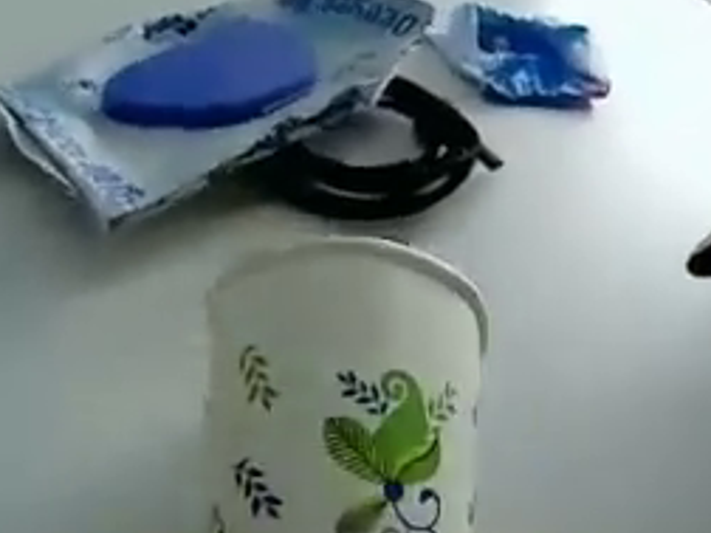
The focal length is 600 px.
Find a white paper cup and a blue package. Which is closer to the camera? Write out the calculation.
White paper cup: pixel (348, 339), depth: about 10.2 cm
Blue package: pixel (534, 63), depth: about 36.7 cm
Comparison: 10.2 < 36.7
Closer: white paper cup
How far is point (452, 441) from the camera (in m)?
0.105
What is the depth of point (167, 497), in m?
0.148
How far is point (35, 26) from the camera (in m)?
0.263
